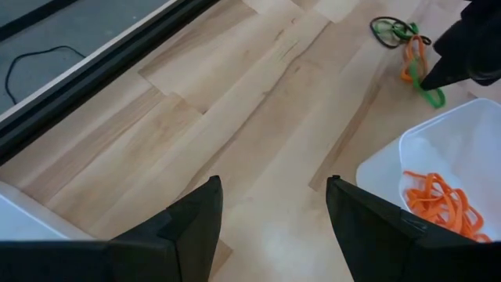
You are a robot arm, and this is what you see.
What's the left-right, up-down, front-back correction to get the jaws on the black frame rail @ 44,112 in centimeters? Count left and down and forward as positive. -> 20.3, -0.3, 13.0
